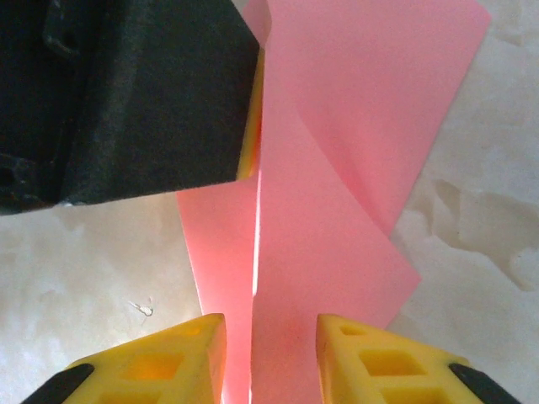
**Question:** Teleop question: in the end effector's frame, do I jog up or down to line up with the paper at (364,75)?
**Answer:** up

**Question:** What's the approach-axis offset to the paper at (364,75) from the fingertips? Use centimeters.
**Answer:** 7.4

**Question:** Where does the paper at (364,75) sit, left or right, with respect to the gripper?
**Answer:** right

